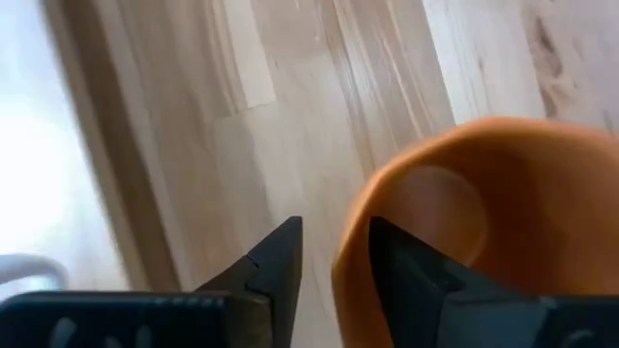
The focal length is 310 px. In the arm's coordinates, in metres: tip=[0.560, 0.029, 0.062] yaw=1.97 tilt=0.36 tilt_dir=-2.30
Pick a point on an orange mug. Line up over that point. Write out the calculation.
Orange mug: at (499, 191)
Spot straight below the gripper: (349, 208)
Gap right in the image: about 0.069 m
Gap up in the image: about 0.011 m
Image right, in the arm's axes = (cos(yaw), sin(yaw)) = (cos(1.97), sin(1.97)) = (-0.389, 0.921)
Image up, in the arm's axes = (-sin(yaw), cos(yaw)) = (-0.921, -0.389)
Move = gap right * image right + gap up * image up = 0.069 * (-0.389, 0.921) + 0.011 * (-0.921, -0.389) = (-0.037, 0.059) m
Target = tip + move = (0.560, 0.029) + (-0.037, 0.059) = (0.523, 0.088) m
Distance to move = sqrt((-0.037)^2 + 0.059^2) = 0.070 m
Lined up before moving (within 0.02 m)? 0.070 >= 0.02, so no
